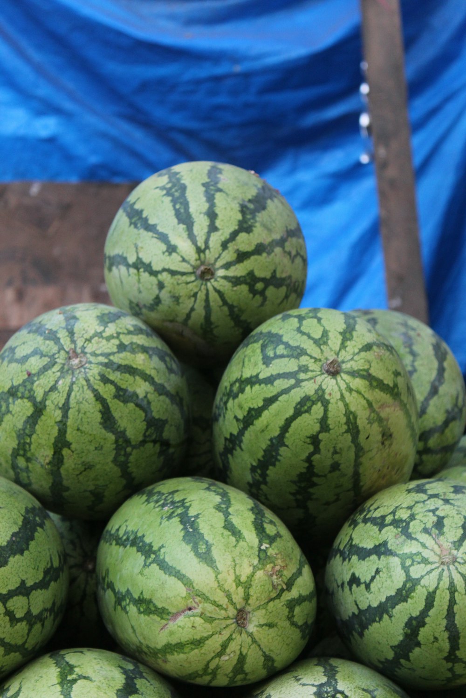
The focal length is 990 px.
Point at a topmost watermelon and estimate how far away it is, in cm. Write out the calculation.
Position in the image: (205, 258)
Opposite edges: (106, 256), (305, 258)
Apparent size = sqrt((305 - 106)^2 + (258 - 256)^2) = 199 px
Physical size: about 23.8 cm
Distance = focal length * physical size / apparent size = 990 * 23.8 / 199 = 118.4 cm
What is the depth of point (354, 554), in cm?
102.6
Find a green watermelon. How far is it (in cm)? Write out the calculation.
Position in the image: (315, 419)
Opposite edges: (302, 536), (323, 308)
Apparent size = sqrt((323 - 302)^2 + (536 - 308)^2) = 229 px
Physical size: about 24.6 cm
Distance = focal length * physical size / apparent size = 990 * 24.6 / 229 = 106.3 cm
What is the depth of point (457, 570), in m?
0.95
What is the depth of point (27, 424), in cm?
105.1
